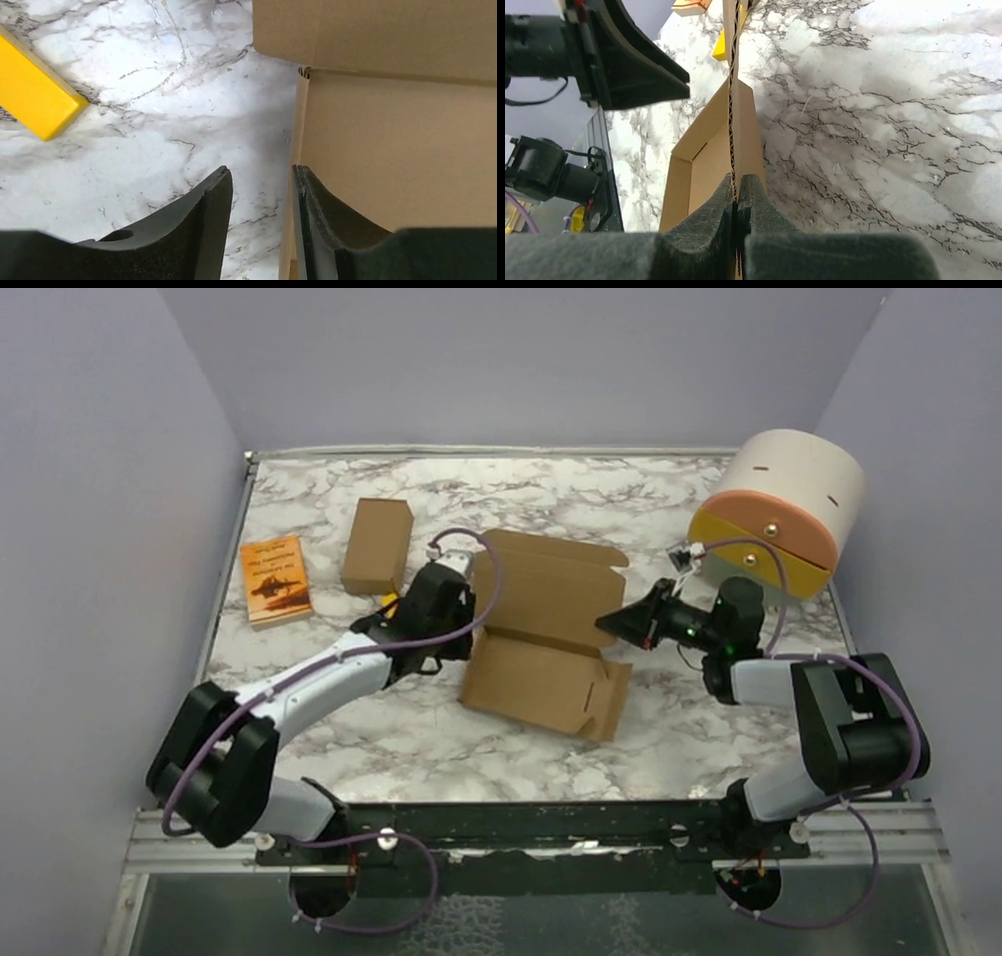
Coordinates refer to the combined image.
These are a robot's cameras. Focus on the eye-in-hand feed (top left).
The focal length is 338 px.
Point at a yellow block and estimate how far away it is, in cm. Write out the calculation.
Pixel: (34, 97)
Endpoints: (6, 109), (45, 63)
Span in pixels = sqrt((45 - 6)^2 + (109 - 63)^2) = 60 px
Real span ≈ 3.1 cm
Distance from the camera = focal length * real span / span in pixels = 338 * 3.1 / 60 = 17.5 cm
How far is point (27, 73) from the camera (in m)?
0.18
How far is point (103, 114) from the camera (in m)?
0.20
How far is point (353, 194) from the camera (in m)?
0.21
